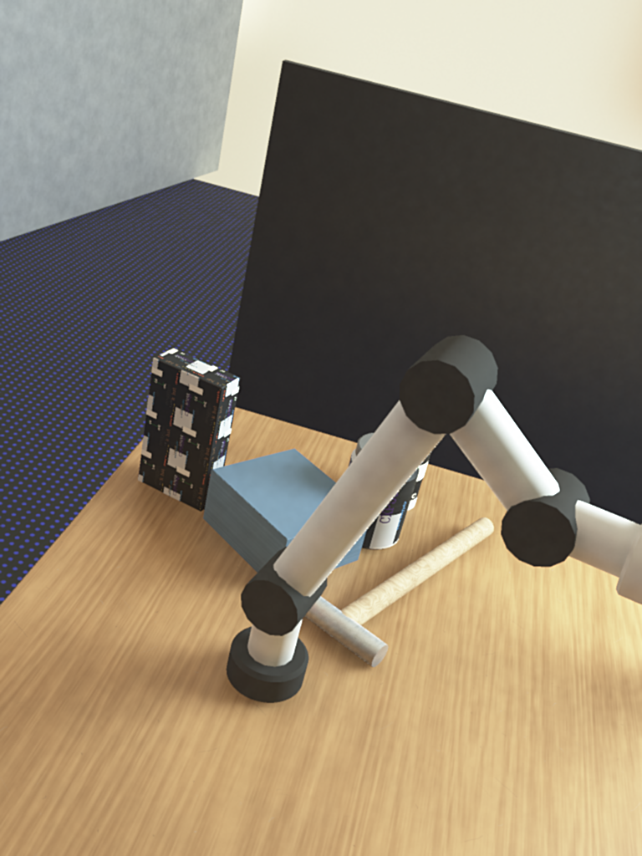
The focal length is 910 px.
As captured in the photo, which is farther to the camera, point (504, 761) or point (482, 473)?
point (504, 761)

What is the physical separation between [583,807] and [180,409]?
0.588m

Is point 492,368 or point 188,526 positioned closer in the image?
point 492,368

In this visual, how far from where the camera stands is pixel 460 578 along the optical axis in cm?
108.9

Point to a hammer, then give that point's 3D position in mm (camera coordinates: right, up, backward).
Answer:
(389, 593), at (75, -182, -999)

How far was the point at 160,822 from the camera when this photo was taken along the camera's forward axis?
0.727 m

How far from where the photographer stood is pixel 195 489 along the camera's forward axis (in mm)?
1088

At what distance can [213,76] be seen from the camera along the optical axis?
5.444 meters

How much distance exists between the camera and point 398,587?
1012 millimetres

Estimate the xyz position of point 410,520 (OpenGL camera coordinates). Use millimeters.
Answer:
(116, -119, -1176)

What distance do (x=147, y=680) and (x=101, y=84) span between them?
4.158 m

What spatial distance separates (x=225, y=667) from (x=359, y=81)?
0.926m

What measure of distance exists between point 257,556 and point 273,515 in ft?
0.173

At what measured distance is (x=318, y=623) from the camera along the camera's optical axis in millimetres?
953

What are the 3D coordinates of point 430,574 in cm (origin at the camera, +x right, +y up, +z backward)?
(12.8, -17.1, -106.1)

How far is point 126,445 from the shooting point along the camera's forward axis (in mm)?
2891

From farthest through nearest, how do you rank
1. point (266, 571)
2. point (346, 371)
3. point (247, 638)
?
point (346, 371), point (247, 638), point (266, 571)

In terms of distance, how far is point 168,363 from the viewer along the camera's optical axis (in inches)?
40.97
